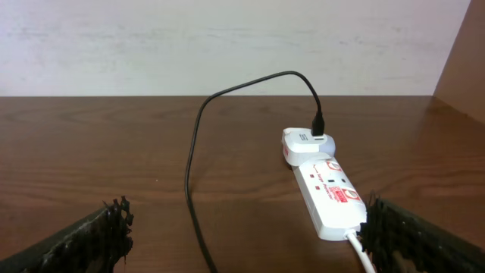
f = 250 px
Along where the gripper points, the separation between its tips and the white adapter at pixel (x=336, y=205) is 153 mm.
For the fingers to line up with the white adapter, the hand should shift 110 mm to the right.
